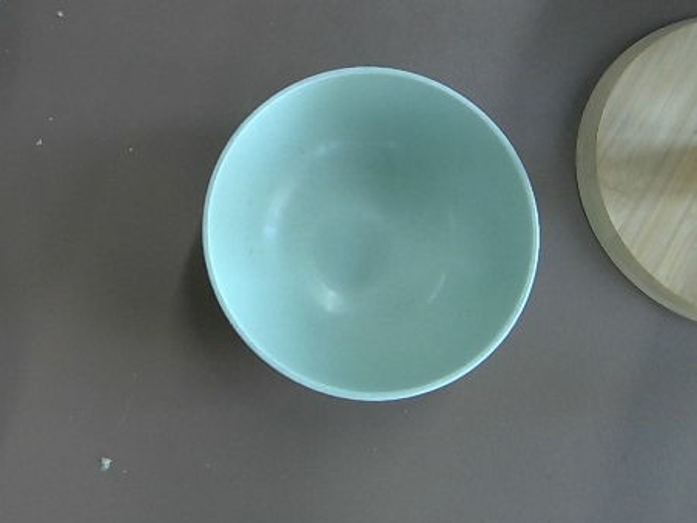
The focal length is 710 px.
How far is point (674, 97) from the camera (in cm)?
33.5
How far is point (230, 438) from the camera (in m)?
0.329
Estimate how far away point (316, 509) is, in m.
0.322
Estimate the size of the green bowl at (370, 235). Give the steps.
Physical span ~ 13.4 cm
Edge pixels: (204, 233), (538, 233)
Apparent span = 538 - 204 = 334 px
